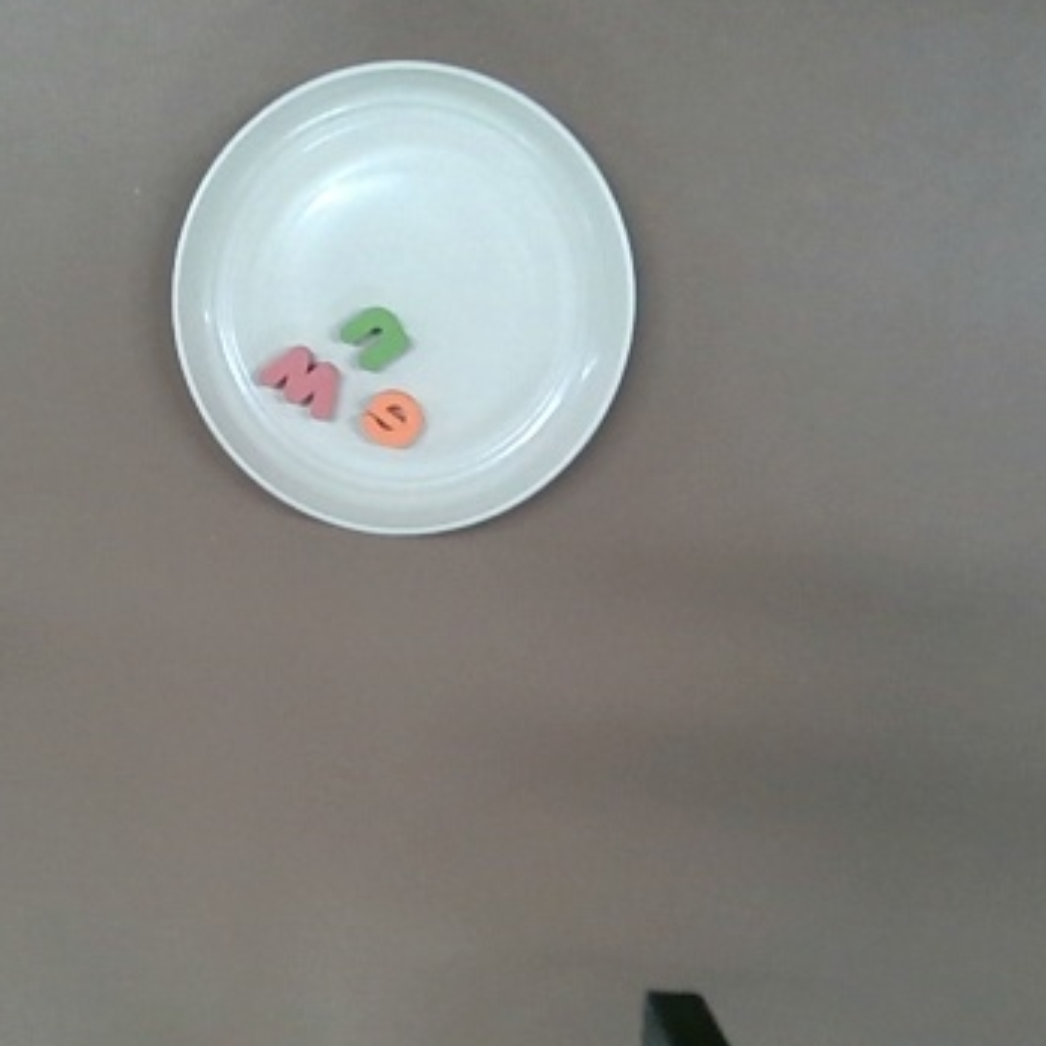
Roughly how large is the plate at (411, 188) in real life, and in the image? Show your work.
Physical size ~ 19.7 cm
Edges: (403, 64), (403, 532)
Size in pixels = 532 - 64 = 468 px
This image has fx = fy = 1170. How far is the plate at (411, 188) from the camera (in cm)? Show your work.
Distance from the camera = focal length * physical size / size in pixels = 1170 * 19.7 / 468 = 49.2 cm
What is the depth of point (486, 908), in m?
0.61
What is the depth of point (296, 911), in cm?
61.2
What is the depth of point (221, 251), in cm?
50.7
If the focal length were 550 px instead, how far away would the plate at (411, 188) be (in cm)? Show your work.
Distance from the camera = focal length * physical size / size in pixels = 550 * 19.7 / 468 = 23.2 cm
